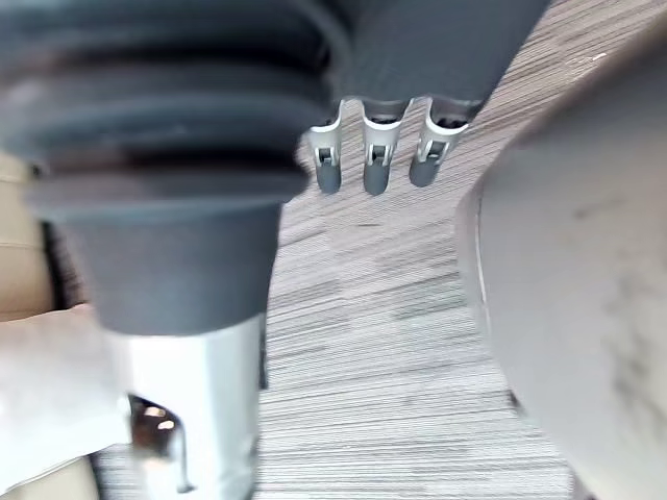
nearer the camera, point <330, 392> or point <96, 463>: Point <330, 392>.
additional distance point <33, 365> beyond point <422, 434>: 119 mm.
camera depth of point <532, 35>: 481 mm.
